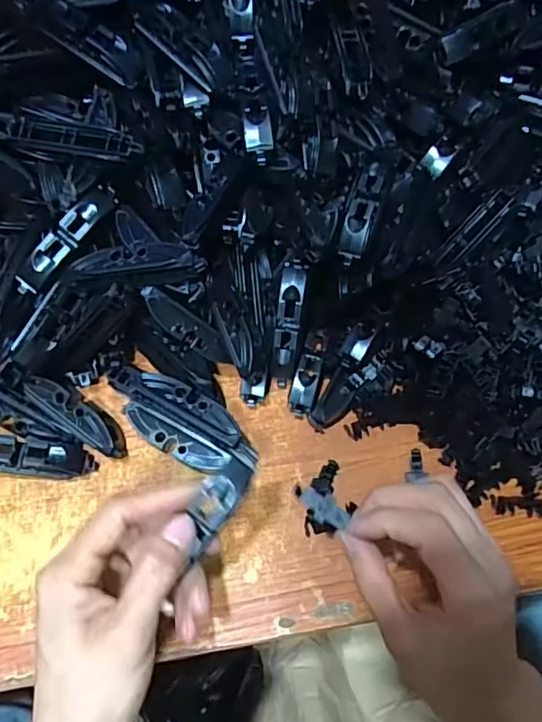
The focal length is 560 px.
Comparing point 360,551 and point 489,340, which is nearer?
point 360,551

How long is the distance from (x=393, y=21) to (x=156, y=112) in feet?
0.530

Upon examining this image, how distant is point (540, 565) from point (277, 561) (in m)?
0.152

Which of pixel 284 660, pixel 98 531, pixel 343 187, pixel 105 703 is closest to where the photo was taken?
pixel 105 703

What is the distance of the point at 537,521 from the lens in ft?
1.097

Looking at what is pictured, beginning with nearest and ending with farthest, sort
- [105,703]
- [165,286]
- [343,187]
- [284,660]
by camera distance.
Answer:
[105,703] → [165,286] → [343,187] → [284,660]

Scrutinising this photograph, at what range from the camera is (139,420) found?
1.130 ft

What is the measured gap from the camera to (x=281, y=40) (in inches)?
12.97

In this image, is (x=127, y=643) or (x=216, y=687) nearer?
(x=127, y=643)

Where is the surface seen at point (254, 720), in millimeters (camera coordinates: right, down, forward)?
(-18, 390, 604)

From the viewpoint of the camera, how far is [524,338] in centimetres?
34.8

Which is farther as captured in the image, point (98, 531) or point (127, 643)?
point (98, 531)

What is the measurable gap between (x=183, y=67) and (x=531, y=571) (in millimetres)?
356

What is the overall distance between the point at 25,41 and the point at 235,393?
25.2cm

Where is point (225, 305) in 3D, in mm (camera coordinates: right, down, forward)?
(-28, -35, 346)

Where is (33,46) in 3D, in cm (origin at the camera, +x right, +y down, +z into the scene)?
(-14.5, -19.3, 34.1)

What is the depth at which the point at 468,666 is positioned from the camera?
242mm

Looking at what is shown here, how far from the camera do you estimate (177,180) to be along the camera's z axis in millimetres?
340

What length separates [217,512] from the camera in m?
0.261

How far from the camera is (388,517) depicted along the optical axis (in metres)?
0.250

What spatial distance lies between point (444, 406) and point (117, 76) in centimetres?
28.0

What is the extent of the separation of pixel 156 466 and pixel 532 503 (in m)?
0.231

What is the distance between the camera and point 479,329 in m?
0.348
